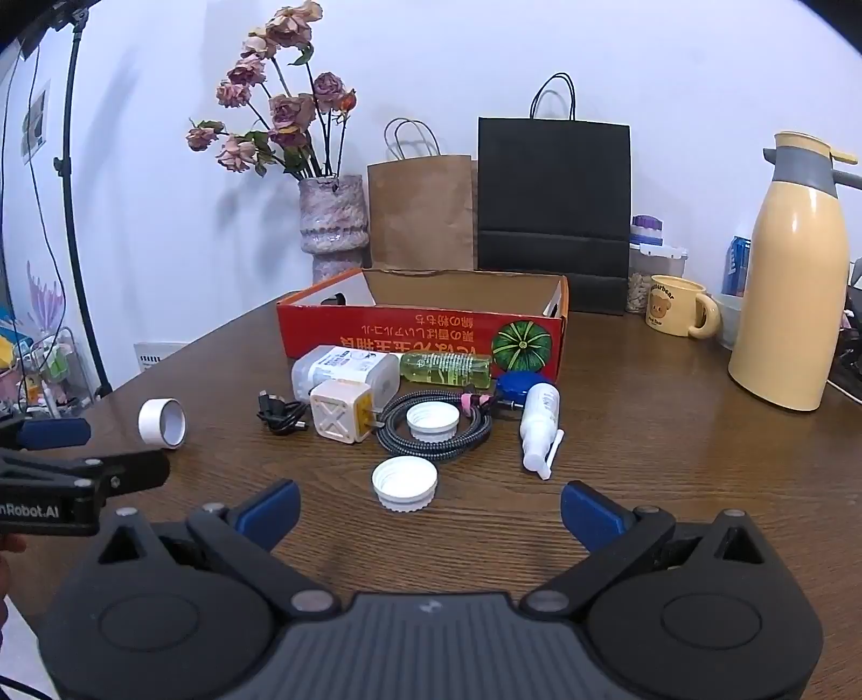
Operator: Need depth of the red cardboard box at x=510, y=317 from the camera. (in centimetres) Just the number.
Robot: 37.2
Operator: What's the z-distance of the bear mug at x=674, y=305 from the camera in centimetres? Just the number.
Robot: 51.3
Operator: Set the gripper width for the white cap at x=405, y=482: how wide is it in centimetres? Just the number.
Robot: 4.0
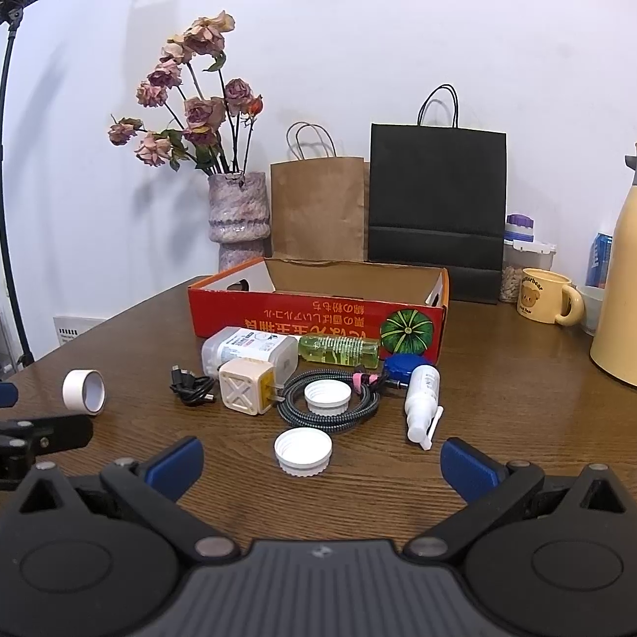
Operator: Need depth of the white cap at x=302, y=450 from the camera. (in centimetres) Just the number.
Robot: 25.3
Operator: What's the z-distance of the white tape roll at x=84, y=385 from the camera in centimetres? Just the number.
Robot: 29.3
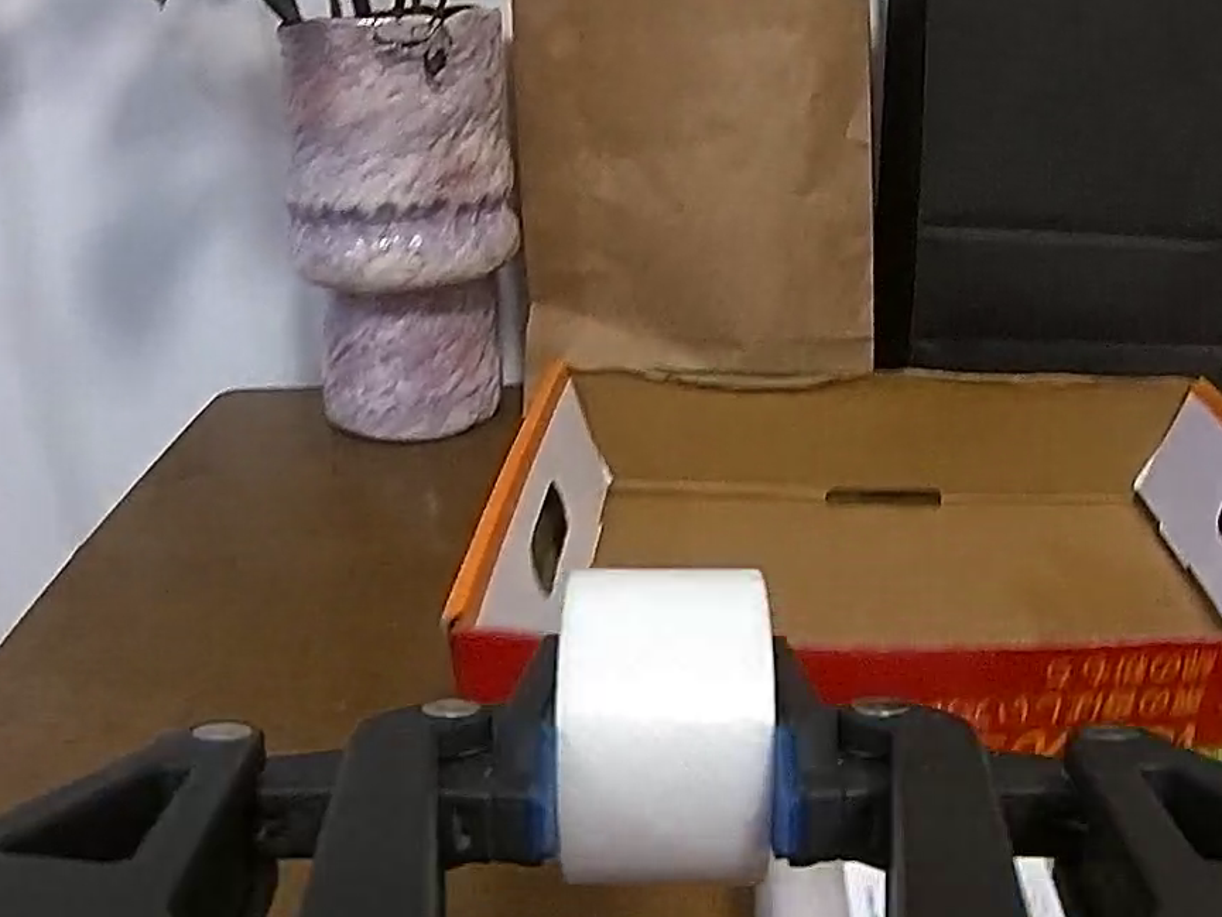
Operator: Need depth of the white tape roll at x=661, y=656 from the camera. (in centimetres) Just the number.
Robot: 11.6
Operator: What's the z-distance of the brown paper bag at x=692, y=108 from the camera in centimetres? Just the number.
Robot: 57.9
